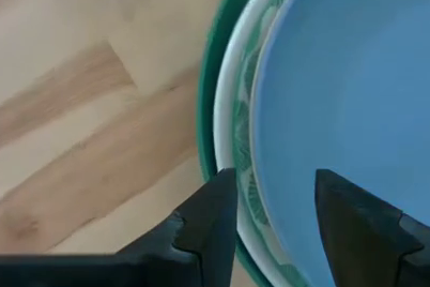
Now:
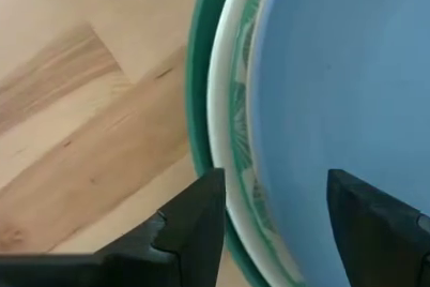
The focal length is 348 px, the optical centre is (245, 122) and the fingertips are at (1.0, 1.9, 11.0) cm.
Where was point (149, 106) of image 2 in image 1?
[159, 115]
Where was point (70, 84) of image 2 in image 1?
[86, 94]
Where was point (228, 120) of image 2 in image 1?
[231, 131]
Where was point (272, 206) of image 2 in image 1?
[265, 201]
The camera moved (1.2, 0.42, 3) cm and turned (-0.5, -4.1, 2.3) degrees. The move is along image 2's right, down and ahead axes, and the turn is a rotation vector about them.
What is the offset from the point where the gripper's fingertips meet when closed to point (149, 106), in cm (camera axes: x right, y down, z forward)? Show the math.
In image 1: (159, 115)
Lens distortion: small
With the camera's turn undone = (159, 115) rotated by (0.5, 4.1, -2.3) degrees = (185, 115)
Shift in x = 185 − 149 = 36 px
Pixels from centre = 185 − 245 = -60 px
Depth = (focal length × move right − pixels from centre × move ahead) / shift = (348 × 1.2 − (-60) × 3) / 36 = (417.6 − (-180)) / 36 = 597.6 / 36 = 16.6 cm
Right of the camera = (x − centre x) × depth / focal length = (149 − 245) × 16.6 / 348 = -4.6 cm
Down from the camera = (y − centre y) × depth / focal length = (106 − 122) × 16.6 / 348 = -0.8 cm
From the fingertips = (right, down, depth) − fingertips = (-4.6, -0.8, 16.6) − (1.0, 1.9, 11.0) = (-5.6, -2.7, 5.6) cm
Between the fingers? no
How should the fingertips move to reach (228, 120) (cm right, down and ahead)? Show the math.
In image 1: (231, 131)
Lens distortion: small
With the camera's turn undone = (231, 131) rotated by (0.5, 4.1, -2.3) degrees = (256, 128)
Shift in x = 256 − 228 = 28 px
Pixels from centre = 256 − 245 = 11 px
Depth = (focal length × move right − pixels from centre × move ahead) / shift = (348 × 1.2 − 11 × 3) / 28 = (417.6 − 33) / 28 = 384.6 / 28 = 13.7 cm
Right of the camera = (x − centre x) × depth / focal length = (228 − 245) × 13.7 / 348 = -0.7 cm
Down from the camera = (y − centre y) × depth / focal length = (120 − 122) × 13.7 / 348 = -0.1 cm
From the fingertips = (right, down, depth) − fingertips = (-0.7, -0.1, 13.7) − (1.0, 1.9, 11.0) = (-1.7, -2.0, 2.7) cm
Between the fingers? no
